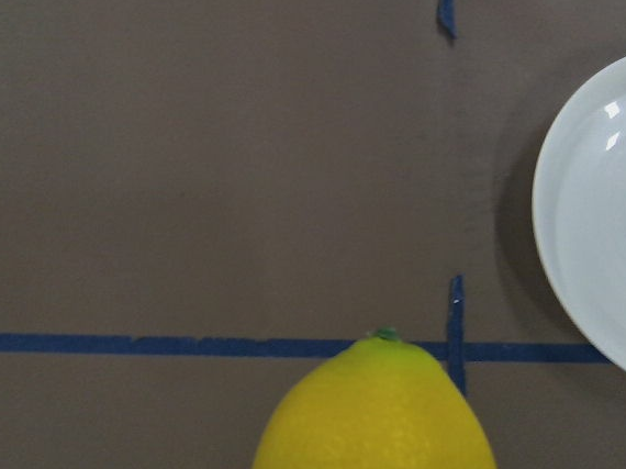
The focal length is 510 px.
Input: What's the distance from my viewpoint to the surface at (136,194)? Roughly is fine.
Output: 11 inches
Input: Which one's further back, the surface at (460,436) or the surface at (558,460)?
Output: the surface at (558,460)
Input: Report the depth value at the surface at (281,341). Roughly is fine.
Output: 11 inches
